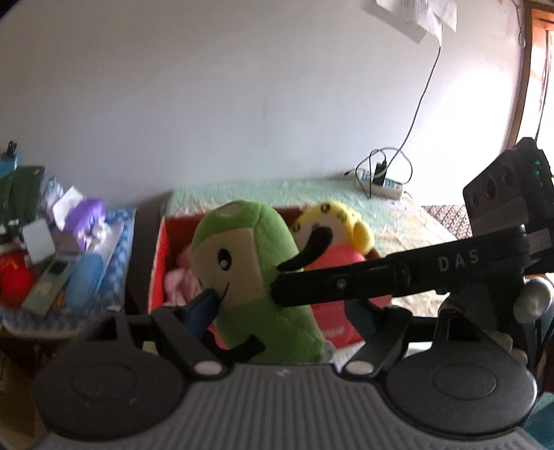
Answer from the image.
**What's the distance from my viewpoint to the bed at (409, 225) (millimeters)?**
670 mm

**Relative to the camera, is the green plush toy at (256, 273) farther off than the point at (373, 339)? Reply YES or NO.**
YES

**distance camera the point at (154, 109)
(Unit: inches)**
22.8 in

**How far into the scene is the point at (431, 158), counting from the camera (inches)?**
37.2 in

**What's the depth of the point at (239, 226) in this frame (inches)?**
5.4 in

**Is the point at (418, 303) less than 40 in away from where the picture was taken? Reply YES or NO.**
YES

